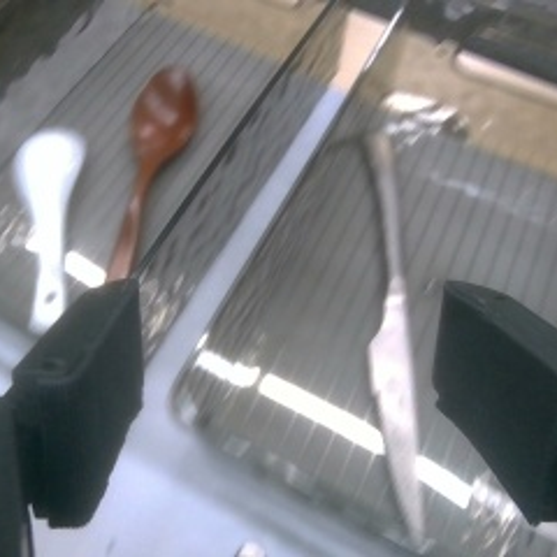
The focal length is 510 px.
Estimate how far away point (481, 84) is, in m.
0.300
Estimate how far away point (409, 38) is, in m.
0.295
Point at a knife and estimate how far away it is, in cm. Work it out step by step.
Location: (393, 365)
Opposite edges: (369, 345), (408, 341)
Apparent size = sqrt((408 - 369)^2 + (345 - 341)^2) = 39 px
True size: about 2.0 cm
Depth = focal length * true size / apparent size = 510 * 2.0 / 39 = 26.2 cm
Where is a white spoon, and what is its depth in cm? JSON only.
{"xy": [49, 156], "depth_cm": 29.3}
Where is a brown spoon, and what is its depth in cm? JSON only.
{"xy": [163, 114], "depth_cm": 30.1}
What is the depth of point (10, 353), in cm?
26.4
